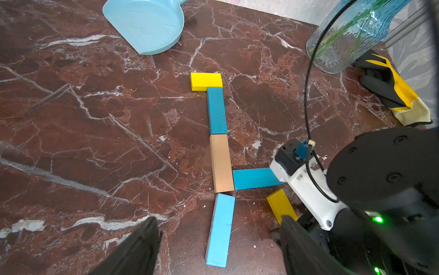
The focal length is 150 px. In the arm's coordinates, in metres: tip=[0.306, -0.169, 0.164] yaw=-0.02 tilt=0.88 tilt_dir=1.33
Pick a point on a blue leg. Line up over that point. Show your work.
Blue leg: at (220, 229)
Going straight down, the gripper lands at: (192, 211)
Offset right in the image ≈ 0.040 m
Offset up in the image ≈ -0.022 m
Image right, in the arm's axes = (cos(yaw), sin(yaw)) = (cos(-0.02), sin(-0.02)) = (1.000, -0.020)
Image up, in the arm's axes = (-sin(yaw), cos(yaw)) = (0.020, 1.000)
Move = offset right × image right + offset up × image up = 0.040 × (1.000, -0.020) + (-0.022) × (0.020, 1.000) = (0.040, -0.023) m
Goal = tip + move = (0.306, -0.169) + (0.040, -0.023) = (0.346, -0.192) m
Distance to move = √(0.040² + (-0.023)²) = 0.046 m
Lined up before moving (within 0.02 m)? 0.046 ≥ 0.02, so no
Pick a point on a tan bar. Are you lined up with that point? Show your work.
Tan bar: at (221, 163)
Going straight down, the gripper lands at: (192, 211)
Offset right in the image ≈ 0.043 m
Offset up in the image ≈ 0.067 m
Image right, in the arm's axes = (cos(yaw), sin(yaw)) = (cos(-0.02), sin(-0.02)) = (1.000, -0.020)
Image up, in the arm's axes = (-sin(yaw), cos(yaw)) = (0.020, 1.000)
Move = offset right × image right + offset up × image up = 0.043 × (1.000, -0.020) + 0.067 × (0.020, 1.000) = (0.044, 0.066) m
Goal = tip + move = (0.306, -0.169) + (0.044, 0.066) = (0.350, -0.103) m
Distance to move = √(0.044² + 0.066²) = 0.079 m
Lined up (within 0.02 m)? 0.079 ≥ 0.02, so no
